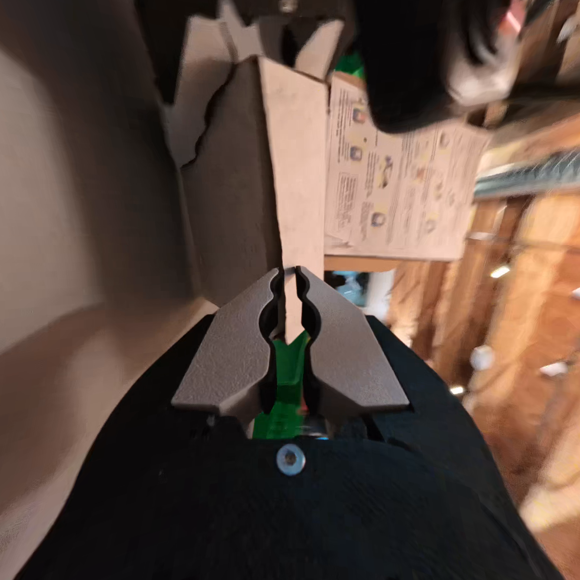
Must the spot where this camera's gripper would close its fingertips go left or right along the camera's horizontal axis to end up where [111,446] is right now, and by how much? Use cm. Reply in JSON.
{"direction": "left", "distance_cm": 4.0}

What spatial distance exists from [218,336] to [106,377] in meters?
0.106

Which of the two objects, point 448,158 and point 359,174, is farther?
point 448,158

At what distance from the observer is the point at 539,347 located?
9.417 ft

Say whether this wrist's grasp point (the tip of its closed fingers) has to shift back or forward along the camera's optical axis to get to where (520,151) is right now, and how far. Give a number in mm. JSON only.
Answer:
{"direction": "forward", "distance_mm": 2536}

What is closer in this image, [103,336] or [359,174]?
[103,336]

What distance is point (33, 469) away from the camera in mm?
107

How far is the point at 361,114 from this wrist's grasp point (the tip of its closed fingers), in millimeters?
438

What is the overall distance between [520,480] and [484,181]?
3.675 metres

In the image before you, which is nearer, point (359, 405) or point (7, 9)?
point (359, 405)

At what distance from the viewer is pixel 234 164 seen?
14.0cm

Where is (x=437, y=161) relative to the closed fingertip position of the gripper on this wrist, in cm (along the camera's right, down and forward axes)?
(31.8, -26.3, 37.1)

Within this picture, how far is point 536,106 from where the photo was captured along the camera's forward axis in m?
2.530

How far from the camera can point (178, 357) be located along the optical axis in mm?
77

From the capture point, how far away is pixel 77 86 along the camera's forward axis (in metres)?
0.113

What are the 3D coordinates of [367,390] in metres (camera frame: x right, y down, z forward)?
(0.022, 0.028, 0.067)

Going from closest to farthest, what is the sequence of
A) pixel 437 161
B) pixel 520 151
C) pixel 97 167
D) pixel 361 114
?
pixel 97 167 → pixel 361 114 → pixel 437 161 → pixel 520 151

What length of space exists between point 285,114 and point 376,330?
11.2 cm

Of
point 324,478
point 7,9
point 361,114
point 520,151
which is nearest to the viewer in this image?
point 324,478

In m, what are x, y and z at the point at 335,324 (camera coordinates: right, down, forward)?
(0.017, 0.013, 0.090)

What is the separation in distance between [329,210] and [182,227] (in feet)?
1.030

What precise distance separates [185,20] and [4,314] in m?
0.133

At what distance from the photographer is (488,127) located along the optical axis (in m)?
3.599

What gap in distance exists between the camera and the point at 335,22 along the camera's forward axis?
125 millimetres

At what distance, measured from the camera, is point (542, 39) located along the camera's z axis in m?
3.136

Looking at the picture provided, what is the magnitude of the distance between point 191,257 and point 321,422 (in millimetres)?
1022

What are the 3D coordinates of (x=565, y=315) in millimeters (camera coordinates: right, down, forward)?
(2949, 273, 2604)
